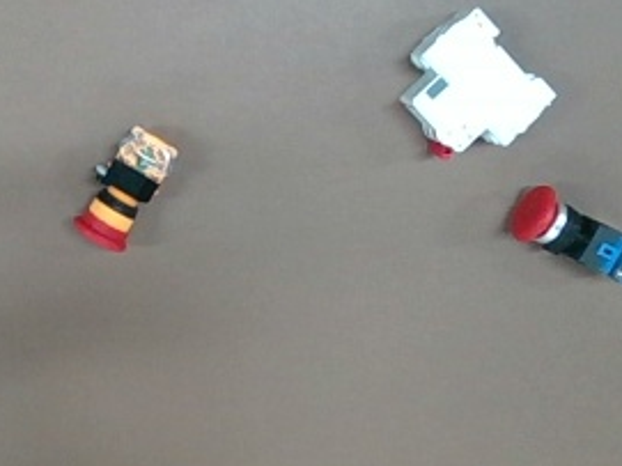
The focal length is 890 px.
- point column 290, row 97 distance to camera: 57.1 cm.
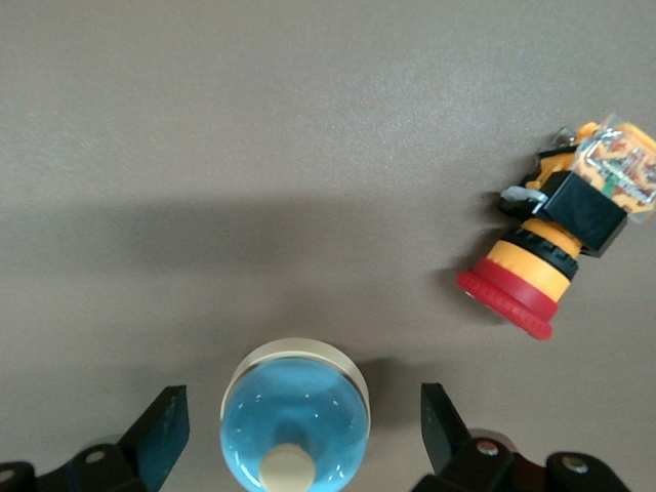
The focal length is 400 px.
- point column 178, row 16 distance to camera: 14.8 cm.
